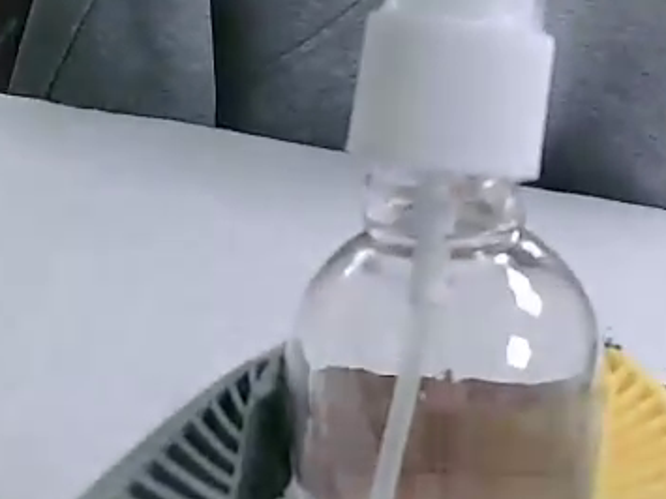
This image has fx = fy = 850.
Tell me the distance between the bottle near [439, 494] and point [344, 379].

1.7cm.

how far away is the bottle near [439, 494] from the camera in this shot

10.0cm.

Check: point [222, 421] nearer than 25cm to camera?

Yes.

